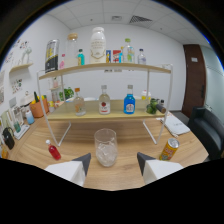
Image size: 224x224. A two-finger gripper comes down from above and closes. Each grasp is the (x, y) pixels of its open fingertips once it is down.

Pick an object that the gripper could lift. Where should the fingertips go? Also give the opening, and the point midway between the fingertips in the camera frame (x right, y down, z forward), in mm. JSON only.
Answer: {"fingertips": [[46, 149], [56, 145]], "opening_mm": 51, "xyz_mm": [-232, 135, 252]}

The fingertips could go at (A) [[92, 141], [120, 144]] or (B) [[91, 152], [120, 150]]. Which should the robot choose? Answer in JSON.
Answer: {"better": "A", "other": "slips"}

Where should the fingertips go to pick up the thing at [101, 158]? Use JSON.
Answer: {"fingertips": [[91, 144], [119, 141]]}

